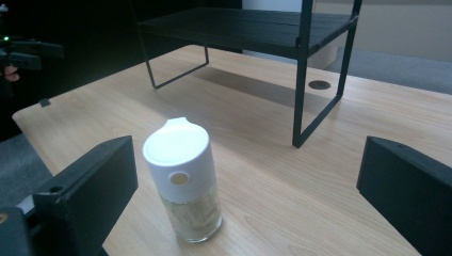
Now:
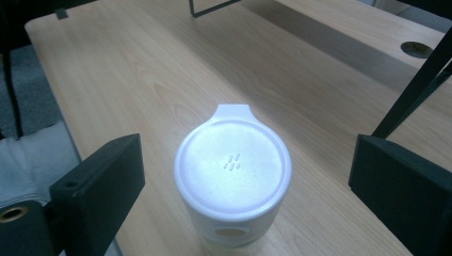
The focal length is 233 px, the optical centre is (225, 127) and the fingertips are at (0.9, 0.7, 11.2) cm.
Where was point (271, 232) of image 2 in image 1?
[227, 216]
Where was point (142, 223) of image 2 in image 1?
[127, 235]
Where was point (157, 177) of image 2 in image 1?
[136, 201]
